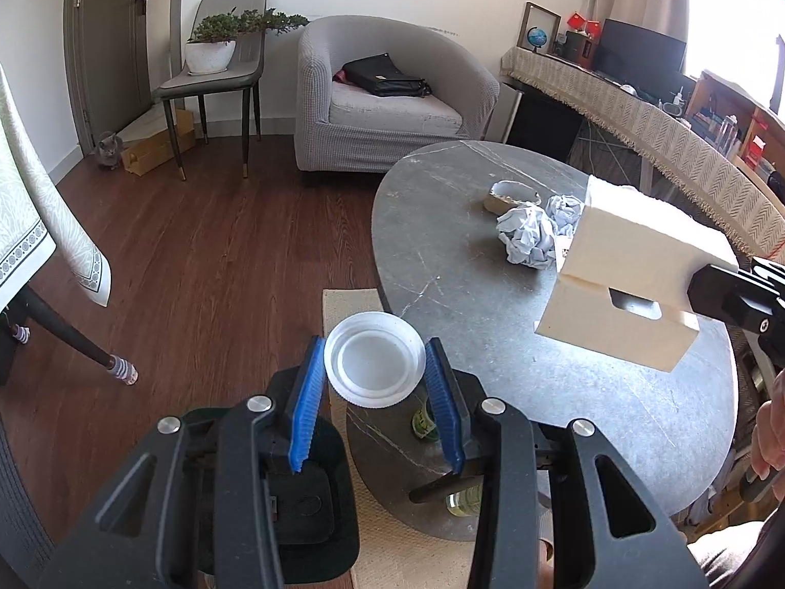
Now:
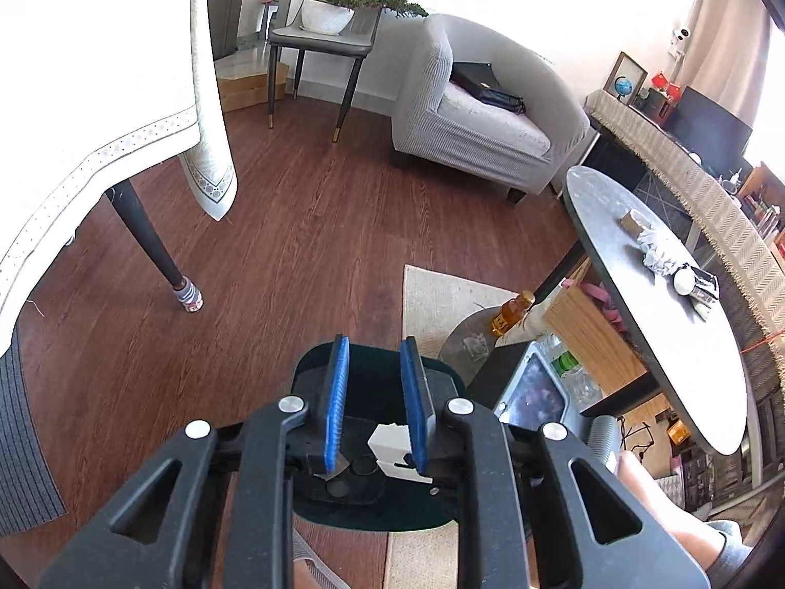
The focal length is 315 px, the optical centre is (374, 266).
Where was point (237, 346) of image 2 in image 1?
[173, 410]
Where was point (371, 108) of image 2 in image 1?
[281, 131]
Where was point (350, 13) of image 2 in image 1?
[231, 44]
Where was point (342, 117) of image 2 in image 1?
[246, 152]
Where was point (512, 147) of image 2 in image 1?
[419, 134]
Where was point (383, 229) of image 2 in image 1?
[297, 258]
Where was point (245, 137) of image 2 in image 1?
[160, 197]
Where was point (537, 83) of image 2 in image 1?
[438, 59]
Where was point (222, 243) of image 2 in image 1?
[147, 312]
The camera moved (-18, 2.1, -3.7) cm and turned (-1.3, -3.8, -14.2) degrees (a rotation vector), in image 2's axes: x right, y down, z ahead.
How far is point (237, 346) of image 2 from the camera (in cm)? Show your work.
Same point in image 1: (173, 410)
Lens distortion: too large to triangulate
Depth ≈ 61.0 cm
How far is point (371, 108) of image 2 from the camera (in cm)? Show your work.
Same point in image 1: (281, 131)
Lens distortion: too large to triangulate
Depth ≈ 157.2 cm
